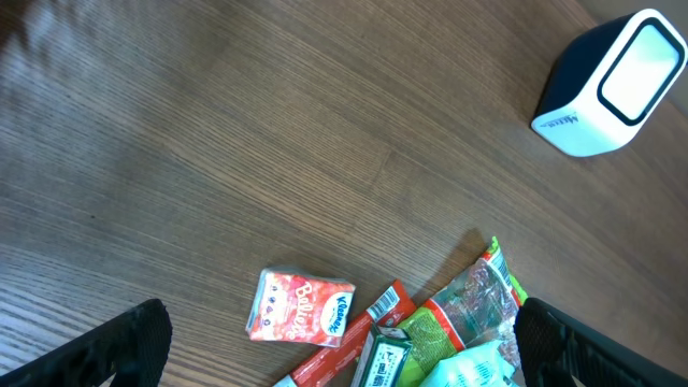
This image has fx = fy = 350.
### Quick sanity check: is the red Kleenex packet at [302, 302] closer than 13 centimetres to the end effector tips? (yes/no)
No

### How far should you strafe to line up with the white barcode scanner? Answer in a sentence.
For the fingers to line up with the white barcode scanner, the hand should shift 25.7 centimetres right.

### how far do the fingers have to go forward to get to the white barcode scanner
Answer in a sentence.
The remaining forward travel before the fingers are even with the white barcode scanner is 27.3 centimetres.

### in the cam frame, jaws up or down toward the white barcode scanner
Answer in a sentence.
In the wrist camera frame, the gripper points at the white barcode scanner by going up.

